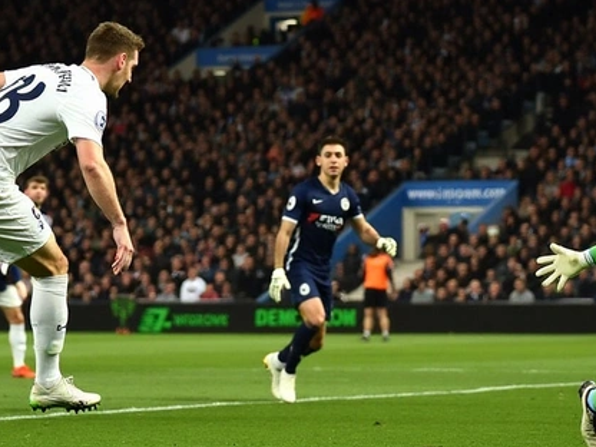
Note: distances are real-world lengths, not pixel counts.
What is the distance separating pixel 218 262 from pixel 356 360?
1425cm

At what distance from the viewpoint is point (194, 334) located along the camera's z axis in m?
36.6

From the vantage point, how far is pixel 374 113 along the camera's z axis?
43.6 m

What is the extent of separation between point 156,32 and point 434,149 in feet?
38.2

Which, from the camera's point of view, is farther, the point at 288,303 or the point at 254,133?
the point at 254,133

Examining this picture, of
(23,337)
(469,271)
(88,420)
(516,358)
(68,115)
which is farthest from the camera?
(469,271)

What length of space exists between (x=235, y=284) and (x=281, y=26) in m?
14.0

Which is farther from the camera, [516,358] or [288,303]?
[288,303]

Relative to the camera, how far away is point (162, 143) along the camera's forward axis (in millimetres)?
45347

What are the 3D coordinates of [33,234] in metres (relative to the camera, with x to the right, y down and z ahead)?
(-1.66, 0.07, 11.23)

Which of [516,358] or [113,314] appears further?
[113,314]

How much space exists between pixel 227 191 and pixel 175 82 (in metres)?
6.83

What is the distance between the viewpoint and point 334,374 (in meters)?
21.8

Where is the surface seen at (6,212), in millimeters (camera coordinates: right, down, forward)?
(-1792, -67, 11016)

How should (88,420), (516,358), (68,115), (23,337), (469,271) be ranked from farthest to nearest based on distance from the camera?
(469,271) > (516,358) > (23,337) > (88,420) > (68,115)

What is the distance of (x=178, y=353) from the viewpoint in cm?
2836

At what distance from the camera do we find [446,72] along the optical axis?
146 ft

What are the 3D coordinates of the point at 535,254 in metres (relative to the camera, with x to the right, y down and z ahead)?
(4.78, 0.62, 35.91)

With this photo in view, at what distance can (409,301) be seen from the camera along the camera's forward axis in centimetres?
3634

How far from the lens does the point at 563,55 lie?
43752mm

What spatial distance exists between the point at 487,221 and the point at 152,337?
8583 mm

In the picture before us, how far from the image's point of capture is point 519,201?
39.8m

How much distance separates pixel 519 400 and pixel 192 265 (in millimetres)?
23248
